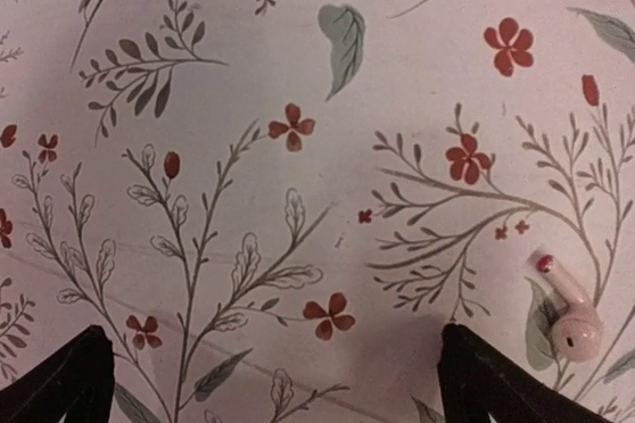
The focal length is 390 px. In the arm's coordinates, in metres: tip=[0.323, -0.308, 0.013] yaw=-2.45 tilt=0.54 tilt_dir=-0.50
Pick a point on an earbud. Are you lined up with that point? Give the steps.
Earbud: pixel (576, 334)
Where the gripper would land: (286, 335)
Gap right in the picture ~ 0.083 m
Gap up in the picture ~ 0.001 m
Picture right, in the arm's axes = (cos(yaw), sin(yaw)) = (cos(-2.45), sin(-2.45)) = (-0.770, -0.638)
Picture up, in the arm's axes = (-sin(yaw), cos(yaw)) = (0.638, -0.770)
Move = gap right * picture right + gap up * picture up = 0.083 * (-0.770, -0.638) + 0.001 * (0.638, -0.770) = (-0.063, -0.054) m
Target = tip + move = (0.323, -0.308) + (-0.063, -0.054) = (0.260, -0.362) m
Length of the move = sqrt((-0.063)**2 + (-0.054)**2) = 0.083 m
Lined up (within 0.02 m)? 0.083 >= 0.02, so no
